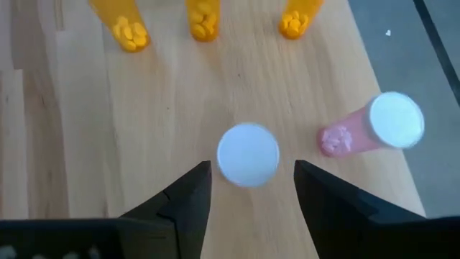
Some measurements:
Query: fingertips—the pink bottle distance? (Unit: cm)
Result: Approximately 6.1 cm.
